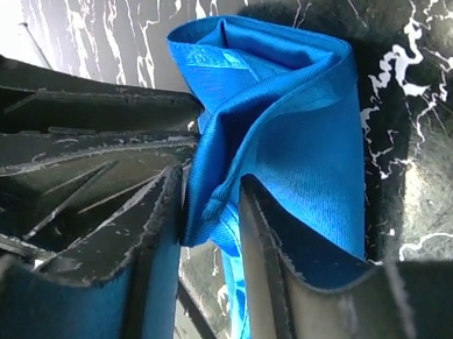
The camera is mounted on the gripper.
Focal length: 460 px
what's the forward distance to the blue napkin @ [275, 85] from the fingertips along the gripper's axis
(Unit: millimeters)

Approx. 9 millimeters

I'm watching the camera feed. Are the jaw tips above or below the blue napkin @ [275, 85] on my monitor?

Below

